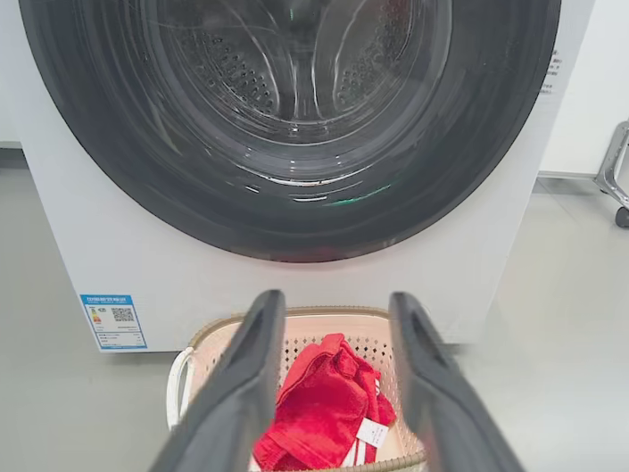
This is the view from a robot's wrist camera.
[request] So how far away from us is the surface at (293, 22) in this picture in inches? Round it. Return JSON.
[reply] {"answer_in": 18}
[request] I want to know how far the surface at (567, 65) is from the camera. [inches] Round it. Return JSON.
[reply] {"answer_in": 17}
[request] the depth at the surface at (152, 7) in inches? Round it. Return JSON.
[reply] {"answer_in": 17}
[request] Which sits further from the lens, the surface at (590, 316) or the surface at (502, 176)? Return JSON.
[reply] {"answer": "surface at (590, 316)"}
